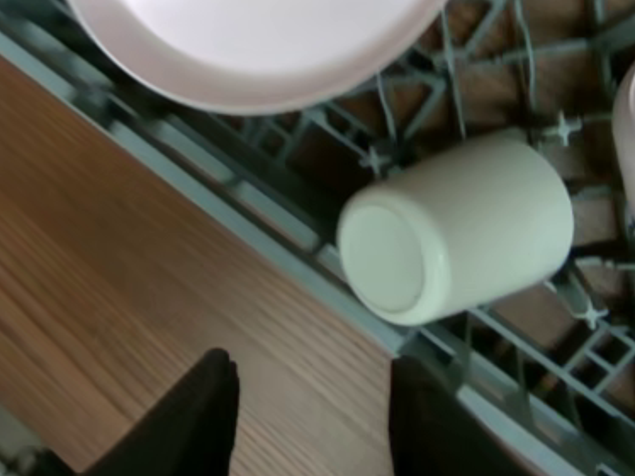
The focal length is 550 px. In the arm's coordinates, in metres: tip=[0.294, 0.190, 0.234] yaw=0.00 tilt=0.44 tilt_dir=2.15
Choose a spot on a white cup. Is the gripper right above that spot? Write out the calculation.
White cup: pixel (457, 230)
Spot straight below the gripper: (389, 243)
Offset right in the picture ≈ 0.024 m
Offset up in the picture ≈ 0.005 m
Picture right, in the arm's axes = (cos(yaw), sin(yaw)) = (cos(0.00), sin(0.00)) = (1.000, 0.000)
Picture up, in the arm's axes = (-sin(yaw), cos(yaw)) = (0.000, 1.000)
Move = offset right · picture right + offset up · picture up = 0.024 · (1.000, 0.000) + 0.005 · (0.000, 1.000) = (0.024, 0.005) m
Target = tip + move = (0.294, 0.190) + (0.024, 0.005) = (0.318, 0.195) m
Distance to move = √(0.024² + 0.005²) = 0.025 m
Lined up (within 0.02 m)? 0.025 ≥ 0.02, so no
